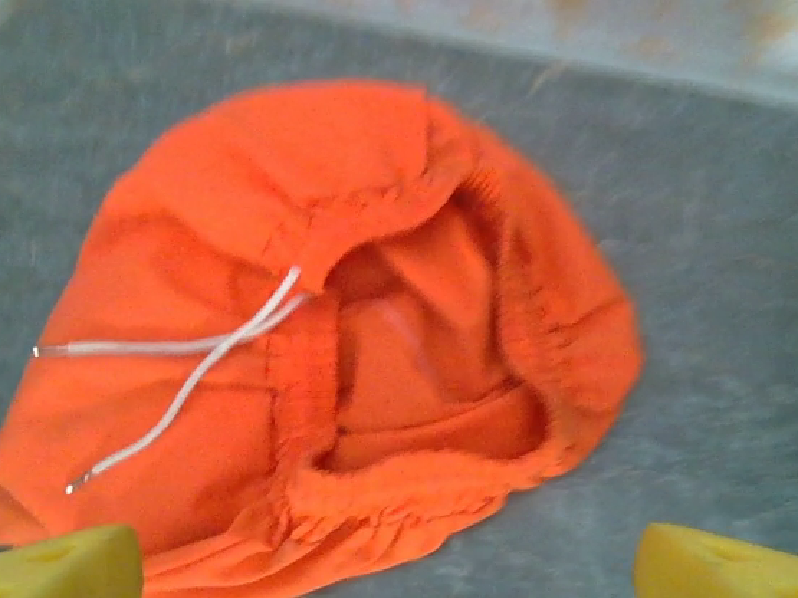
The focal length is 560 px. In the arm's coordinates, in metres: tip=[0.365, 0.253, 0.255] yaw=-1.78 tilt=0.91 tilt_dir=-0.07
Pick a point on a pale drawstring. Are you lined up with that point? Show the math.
Pale drawstring: at (271, 315)
Where the gripper would land if it went straight down: (462, 591)
Offset right in the image ≈ -0.095 m
Offset up in the image ≈ 0.141 m
Image right, in the arm's axes = (cos(yaw), sin(yaw)) = (cos(-1.78), sin(-1.78)) = (-0.208, -0.978)
Image up, in the arm's axes = (-sin(yaw), cos(yaw)) = (0.978, -0.208)
Move = offset right × image right + offset up × image up = -0.095 × (-0.208, -0.978) + 0.141 × (0.978, -0.208) = (0.158, 0.064) m
Target = tip + move = (0.365, 0.253) + (0.158, 0.064) = (0.523, 0.317) m
Length of the move = √(0.158² + 0.064²) = 0.170 m
Lined up (within 0.02 m)? 0.170 ≥ 0.02, so no
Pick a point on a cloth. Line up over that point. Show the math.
Cloth: at (449, 358)
Where the gripper would land if it went straight down: (462, 591)
Offset right in the image ≈ 0.002 m
Offset up in the image ≈ 0.120 m
Image right, in the arm's axes = (cos(yaw), sin(yaw)) = (cos(-1.78), sin(-1.78)) = (-0.208, -0.978)
Image up, in the arm's axes = (-sin(yaw), cos(yaw)) = (0.978, -0.208)
Move = offset right × image right + offset up × image up = 0.002 × (-0.208, -0.978) + 0.120 × (0.978, -0.208) = (0.117, -0.027) m
Target = tip + move = (0.365, 0.253) + (0.117, -0.027) = (0.482, 0.226) m
Length of the move = √(0.117² + (-0.027)²) = 0.120 m
Lined up already (within 0.02 m)? 0.120 ≥ 0.02, so no
